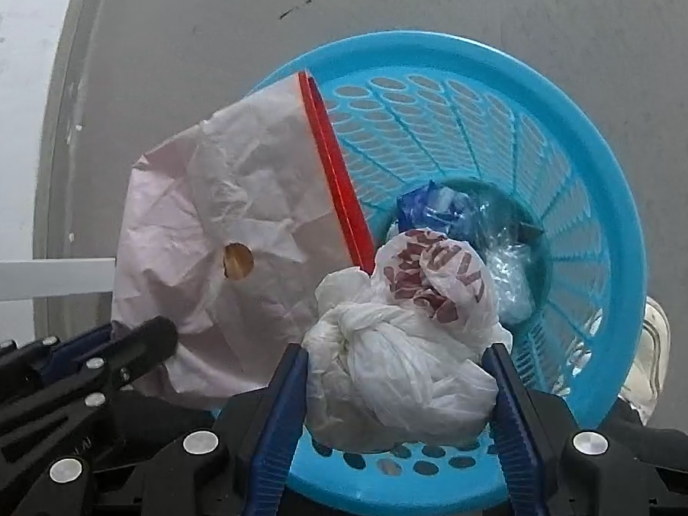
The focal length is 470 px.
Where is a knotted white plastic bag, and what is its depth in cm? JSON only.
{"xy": [398, 370], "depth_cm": 10.6}
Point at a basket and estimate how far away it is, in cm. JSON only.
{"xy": [596, 186], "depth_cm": 21.1}
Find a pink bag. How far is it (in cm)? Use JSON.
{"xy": [216, 216], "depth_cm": 18.1}
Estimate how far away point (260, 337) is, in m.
0.184
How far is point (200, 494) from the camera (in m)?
0.065
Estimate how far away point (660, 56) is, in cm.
41.0
